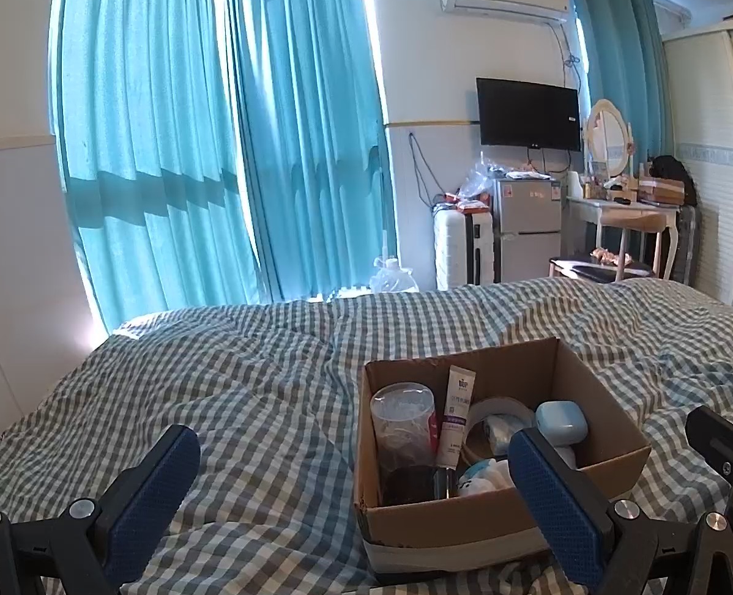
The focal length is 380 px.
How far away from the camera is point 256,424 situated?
37.2 centimetres

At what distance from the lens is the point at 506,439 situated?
35.1 centimetres

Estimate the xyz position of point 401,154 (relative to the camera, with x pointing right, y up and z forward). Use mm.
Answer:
(221, 888, 2212)

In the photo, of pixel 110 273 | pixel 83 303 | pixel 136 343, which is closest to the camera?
pixel 136 343

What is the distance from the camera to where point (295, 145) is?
223.4 centimetres

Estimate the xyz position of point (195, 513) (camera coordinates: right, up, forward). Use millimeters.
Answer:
(-136, -171, 242)

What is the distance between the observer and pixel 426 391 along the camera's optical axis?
1.148 feet

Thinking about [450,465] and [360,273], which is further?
[360,273]

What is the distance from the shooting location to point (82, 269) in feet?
2.491

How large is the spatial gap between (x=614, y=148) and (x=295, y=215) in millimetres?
2260

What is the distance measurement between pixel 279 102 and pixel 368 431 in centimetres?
233.4

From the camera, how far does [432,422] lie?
0.329 m

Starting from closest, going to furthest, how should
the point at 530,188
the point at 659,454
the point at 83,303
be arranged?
the point at 659,454 → the point at 83,303 → the point at 530,188

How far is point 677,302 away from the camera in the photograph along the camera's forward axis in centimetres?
58.5

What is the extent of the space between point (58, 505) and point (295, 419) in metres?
0.343

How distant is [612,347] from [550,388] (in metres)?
0.192

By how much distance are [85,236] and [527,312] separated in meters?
1.118

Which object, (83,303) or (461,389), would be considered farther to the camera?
(83,303)

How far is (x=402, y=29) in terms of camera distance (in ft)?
6.315

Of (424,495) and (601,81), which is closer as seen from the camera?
(424,495)

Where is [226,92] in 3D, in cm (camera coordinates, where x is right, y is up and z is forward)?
(-82.9, 126.5, 193.2)

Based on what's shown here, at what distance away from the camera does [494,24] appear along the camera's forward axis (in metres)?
1.872

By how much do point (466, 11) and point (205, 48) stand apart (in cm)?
160.0
